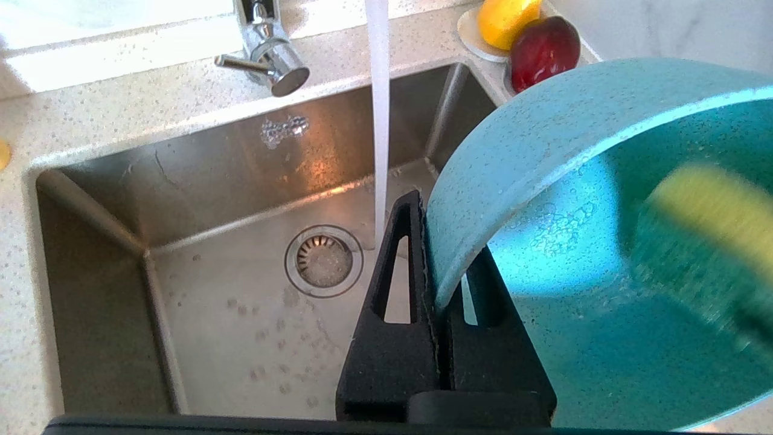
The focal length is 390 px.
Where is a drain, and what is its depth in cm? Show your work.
Location: (323, 255)
Opposite edges: (285, 261), (362, 261)
Size in pixels = 362 − 285 = 77 px
Actual size ≈ 11.6 cm
Depth = focal length × actual size / size in pixels = 390 × 11.6 / 77 = 58.8 cm
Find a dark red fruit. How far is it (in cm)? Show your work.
Location: (546, 46)
Opposite edges: (512, 62), (577, 33)
Size in pixels = √((577 − 512)² + (62 − 33)²) = 71 px
Actual size ≈ 8.3 cm
Depth = focal length × actual size / size in pixels = 390 × 8.3 / 71 = 45.6 cm
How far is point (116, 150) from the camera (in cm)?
40.0
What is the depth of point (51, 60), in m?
0.389
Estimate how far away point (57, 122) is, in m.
0.393
